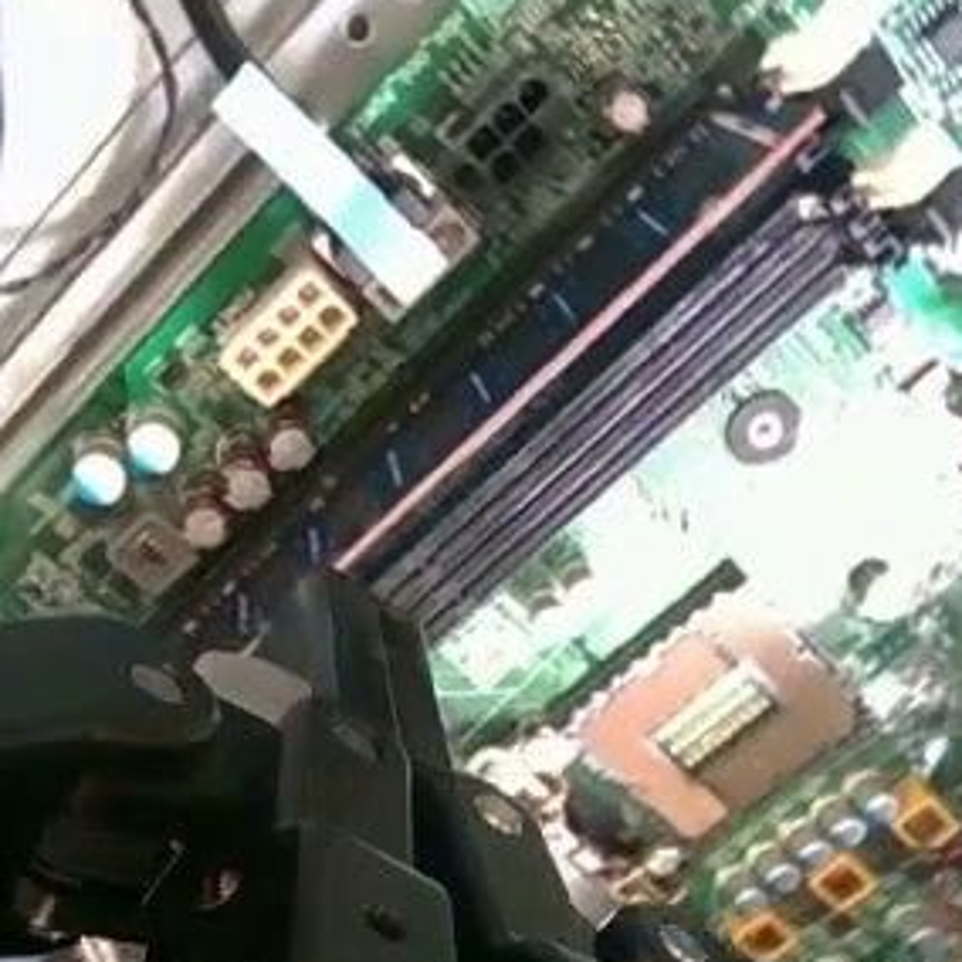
Question: Which edge of the photo, right or left, is the square processor socket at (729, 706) nearer to?
a: left
b: right
Answer: b

Question: To approach the square processor socket, should a gripper at the image's centre head left or right in the picture?
a: right
b: left
Answer: a

